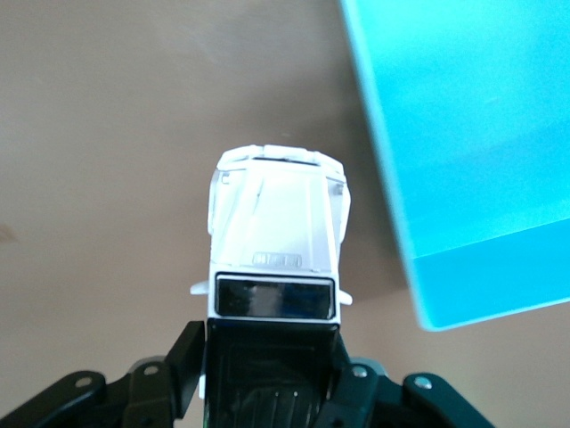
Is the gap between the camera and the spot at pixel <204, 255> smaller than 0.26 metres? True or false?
False
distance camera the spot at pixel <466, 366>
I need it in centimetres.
47.1 centimetres
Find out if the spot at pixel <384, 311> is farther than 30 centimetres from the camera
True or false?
True
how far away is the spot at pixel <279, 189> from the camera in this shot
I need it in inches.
4.8 inches
